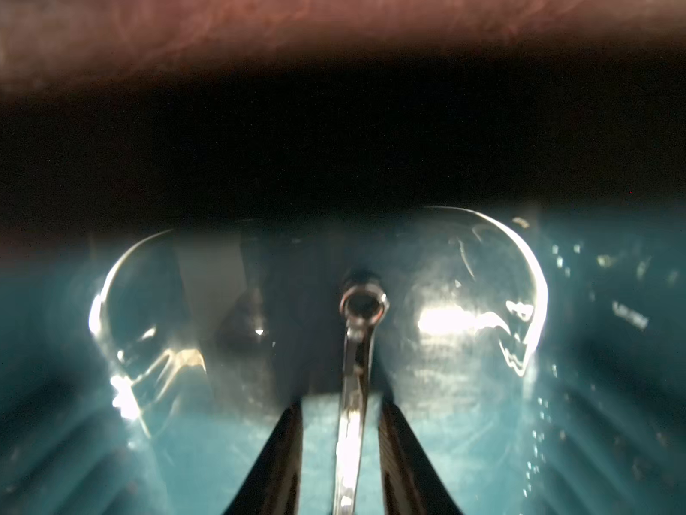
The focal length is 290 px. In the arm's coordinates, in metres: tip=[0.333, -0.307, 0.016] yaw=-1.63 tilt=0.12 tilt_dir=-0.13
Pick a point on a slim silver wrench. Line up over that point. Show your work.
Slim silver wrench: pixel (356, 371)
Where the gripper would land: (341, 419)
Error right in the image ~ 0.005 m
Error up in the image ~ 0.018 m
Image right, in the arm's axes = (cos(yaw), sin(yaw)) = (cos(-1.63), sin(-1.63)) = (-0.059, -0.998)
Image up, in the arm's axes = (-sin(yaw), cos(yaw)) = (0.998, -0.059)
Move = error right * image right + error up * image up = 0.005 * (-0.059, -0.998) + 0.018 * (0.998, -0.059) = (0.018, -0.006) m
New position = tip + move = (0.333, -0.307) + (0.018, -0.006) = (0.351, -0.313) m
Length of the move = sqrt(0.018**2 + (-0.006)**2) = 0.019 m
Lined up before the move (within 0.02 m)? 0.019 < 0.02, so yes
